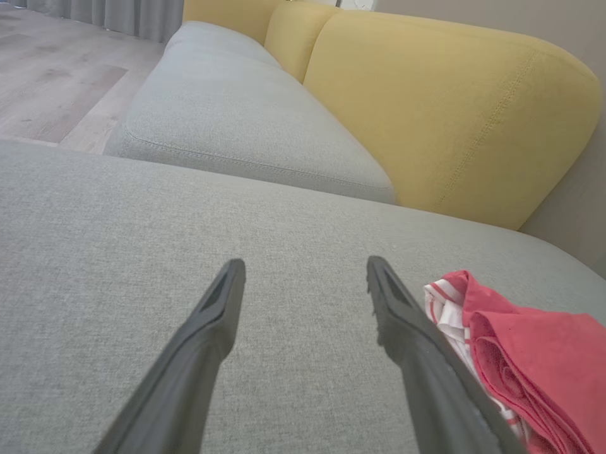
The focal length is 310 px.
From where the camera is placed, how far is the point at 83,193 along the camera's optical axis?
0.260m

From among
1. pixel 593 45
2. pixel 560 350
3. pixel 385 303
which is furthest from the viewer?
pixel 593 45

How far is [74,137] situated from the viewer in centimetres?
108.0

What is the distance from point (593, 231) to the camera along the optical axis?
0.637m

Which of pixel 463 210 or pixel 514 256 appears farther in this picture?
pixel 463 210

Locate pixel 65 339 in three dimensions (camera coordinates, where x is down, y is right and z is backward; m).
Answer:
(0.059, -0.123, -0.155)

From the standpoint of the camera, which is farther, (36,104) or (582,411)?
(36,104)

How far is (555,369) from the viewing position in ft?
0.625

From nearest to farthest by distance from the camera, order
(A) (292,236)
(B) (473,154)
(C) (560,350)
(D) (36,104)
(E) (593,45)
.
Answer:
(C) (560,350)
(A) (292,236)
(B) (473,154)
(E) (593,45)
(D) (36,104)

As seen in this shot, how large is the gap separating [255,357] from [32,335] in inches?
4.57

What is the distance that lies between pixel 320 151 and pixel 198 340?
58.3cm

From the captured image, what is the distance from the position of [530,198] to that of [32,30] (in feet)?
9.973

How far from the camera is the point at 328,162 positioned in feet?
1.997

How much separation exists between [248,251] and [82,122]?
1311mm

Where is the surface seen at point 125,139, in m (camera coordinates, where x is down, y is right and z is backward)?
(-0.139, -0.281, -0.491)

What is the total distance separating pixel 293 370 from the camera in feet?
0.587

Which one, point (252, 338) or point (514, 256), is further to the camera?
point (514, 256)

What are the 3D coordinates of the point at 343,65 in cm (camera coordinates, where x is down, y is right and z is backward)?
(-57.6, 14.3, -111.9)

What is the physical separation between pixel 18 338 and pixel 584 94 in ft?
2.794

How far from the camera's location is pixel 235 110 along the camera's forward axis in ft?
2.059

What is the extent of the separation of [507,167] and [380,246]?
44.8 centimetres

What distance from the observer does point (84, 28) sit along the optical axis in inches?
102.50

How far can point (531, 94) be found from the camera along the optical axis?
1.767 ft
